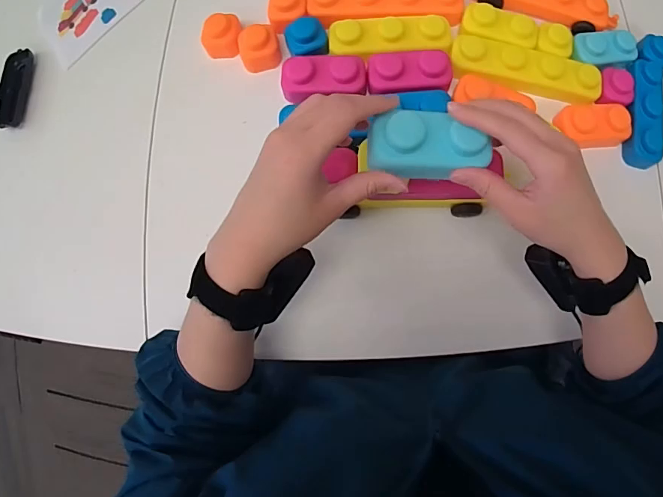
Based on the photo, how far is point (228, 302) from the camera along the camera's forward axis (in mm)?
321

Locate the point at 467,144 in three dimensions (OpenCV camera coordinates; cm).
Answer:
(9.4, -7.3, 30.6)

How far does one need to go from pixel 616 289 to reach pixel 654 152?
0.224 m

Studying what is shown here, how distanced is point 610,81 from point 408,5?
0.808ft

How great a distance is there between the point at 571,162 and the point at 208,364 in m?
0.296

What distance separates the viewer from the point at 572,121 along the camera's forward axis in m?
0.422

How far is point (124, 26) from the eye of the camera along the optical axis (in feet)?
1.645

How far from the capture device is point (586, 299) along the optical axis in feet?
1.058

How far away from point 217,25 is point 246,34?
0.128ft

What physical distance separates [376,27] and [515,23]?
0.511 feet

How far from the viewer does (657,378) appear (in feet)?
1.001

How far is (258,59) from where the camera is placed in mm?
457

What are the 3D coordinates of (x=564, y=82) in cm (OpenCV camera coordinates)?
(24.8, -17.6, 42.6)

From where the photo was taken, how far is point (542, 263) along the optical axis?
0.358 m

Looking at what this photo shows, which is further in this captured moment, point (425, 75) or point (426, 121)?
point (425, 75)

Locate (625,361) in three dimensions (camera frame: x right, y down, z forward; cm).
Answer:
(23.6, 10.3, 31.9)

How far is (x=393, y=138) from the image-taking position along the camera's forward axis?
0.996 feet

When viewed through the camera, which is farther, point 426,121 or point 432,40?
point 432,40

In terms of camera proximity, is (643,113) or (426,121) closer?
(426,121)

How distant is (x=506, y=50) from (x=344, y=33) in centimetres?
17.5

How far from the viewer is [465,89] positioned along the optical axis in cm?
43.5
